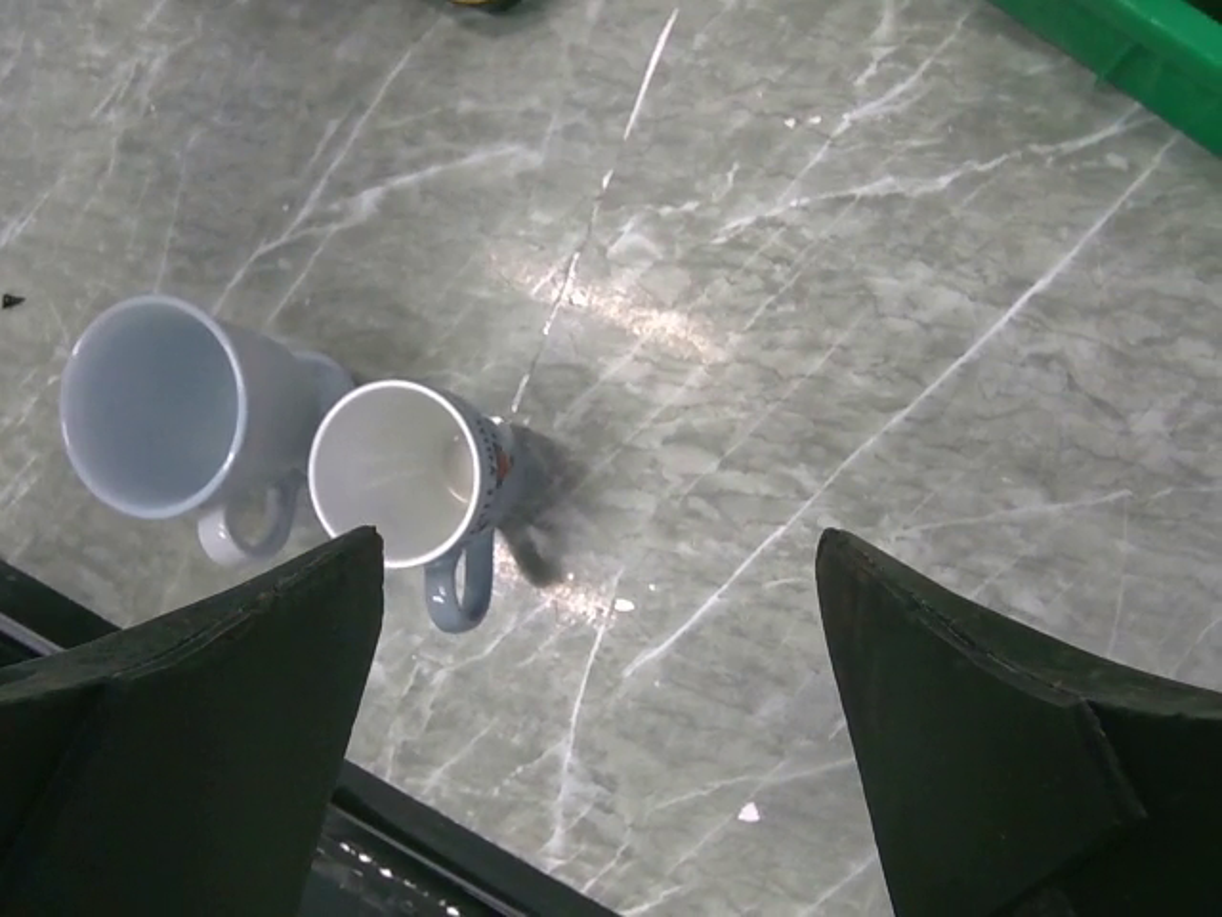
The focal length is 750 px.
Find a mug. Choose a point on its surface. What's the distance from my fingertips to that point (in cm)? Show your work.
Where the fingertips would meet: pixel (598, 547), depth ≈ 14.9 cm
Mug: pixel (409, 463), depth ≈ 32.4 cm
Ahead = object depth − fingertip depth = 32.4 − 14.9 = 17.5 cm
Right of the fingertips ≈ -8.8 cm
Down from the fingertips ≈ -1.5 cm
Total distance = √(ahead² + right² + down²) = √(17.5² + (-8.8)² + (-1.5)²) = 19.6 cm
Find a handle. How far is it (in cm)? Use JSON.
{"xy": [455, 616], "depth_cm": 29.0}
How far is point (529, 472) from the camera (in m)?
0.35
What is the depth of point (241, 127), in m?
0.39
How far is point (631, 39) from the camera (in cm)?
34.4
